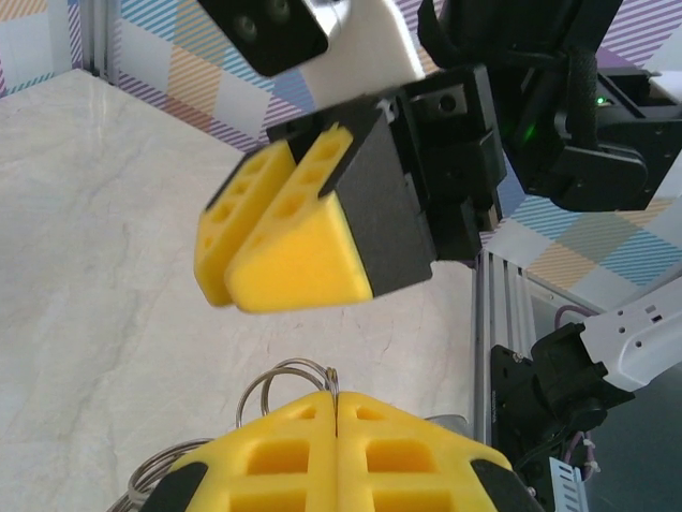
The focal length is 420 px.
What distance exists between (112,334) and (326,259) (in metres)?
0.360

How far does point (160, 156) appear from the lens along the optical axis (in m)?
0.586

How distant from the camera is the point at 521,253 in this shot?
2.415 feet

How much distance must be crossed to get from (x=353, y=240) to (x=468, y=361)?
19.14 inches

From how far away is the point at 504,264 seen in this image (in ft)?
2.426

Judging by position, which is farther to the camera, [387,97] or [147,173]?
[147,173]

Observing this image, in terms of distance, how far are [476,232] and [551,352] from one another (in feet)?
1.146

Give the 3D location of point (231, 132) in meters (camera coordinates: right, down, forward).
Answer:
(-0.193, -0.217, 0.735)

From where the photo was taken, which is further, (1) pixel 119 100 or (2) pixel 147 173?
(1) pixel 119 100

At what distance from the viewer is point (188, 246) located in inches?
19.65

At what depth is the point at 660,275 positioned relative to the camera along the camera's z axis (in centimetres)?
69.6

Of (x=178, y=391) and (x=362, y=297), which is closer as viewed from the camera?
(x=362, y=297)

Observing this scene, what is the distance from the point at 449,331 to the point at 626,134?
417 millimetres

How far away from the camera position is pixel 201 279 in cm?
12.7

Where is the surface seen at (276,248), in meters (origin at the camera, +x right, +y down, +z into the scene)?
(-0.017, -0.002, 0.111)

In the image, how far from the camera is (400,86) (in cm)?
14.8

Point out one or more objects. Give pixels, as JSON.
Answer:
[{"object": "keyring", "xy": [278, 375]}]

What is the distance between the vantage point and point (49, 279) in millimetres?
404
